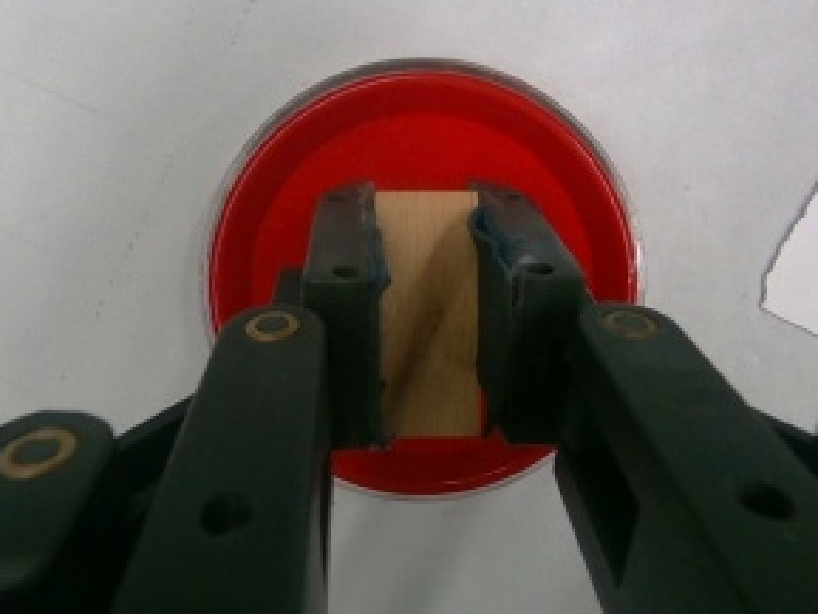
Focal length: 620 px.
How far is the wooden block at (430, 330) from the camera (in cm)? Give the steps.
True span ≈ 3.7 cm
Edges: (426, 189), (433, 435)
Apparent span = √((433 - 426)² + (435 - 189)²) = 246 px
Depth = focal length · true span / apparent span = 620 · 3.7 / 246 = 9.3 cm
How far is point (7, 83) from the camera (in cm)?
12.1
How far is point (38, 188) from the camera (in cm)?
12.3
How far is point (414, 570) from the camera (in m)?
0.13
